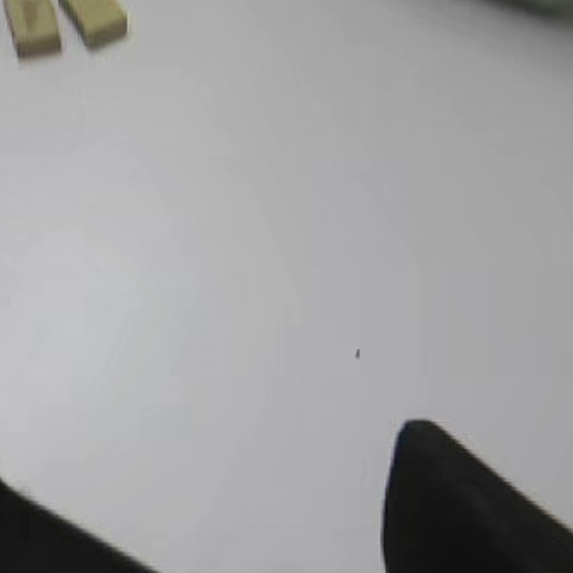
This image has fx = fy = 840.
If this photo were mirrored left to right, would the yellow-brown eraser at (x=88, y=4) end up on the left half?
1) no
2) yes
1)
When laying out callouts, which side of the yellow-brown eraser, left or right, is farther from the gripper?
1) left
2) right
1)
